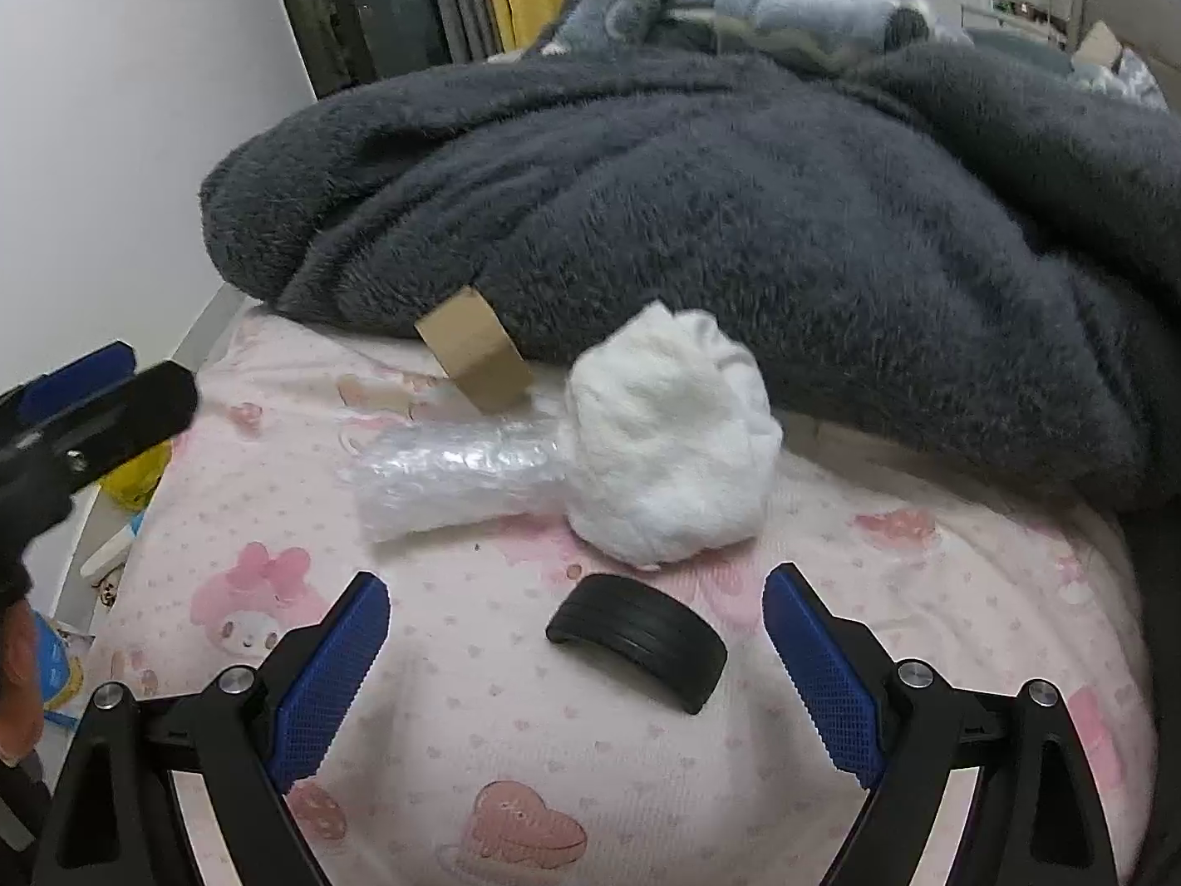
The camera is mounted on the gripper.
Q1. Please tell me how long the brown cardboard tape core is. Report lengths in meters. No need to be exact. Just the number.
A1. 0.04

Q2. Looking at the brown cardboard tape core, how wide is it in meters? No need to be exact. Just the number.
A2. 0.02

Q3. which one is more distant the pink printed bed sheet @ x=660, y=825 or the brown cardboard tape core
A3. brown cardboard tape core

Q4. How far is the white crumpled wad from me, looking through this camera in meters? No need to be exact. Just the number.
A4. 0.14

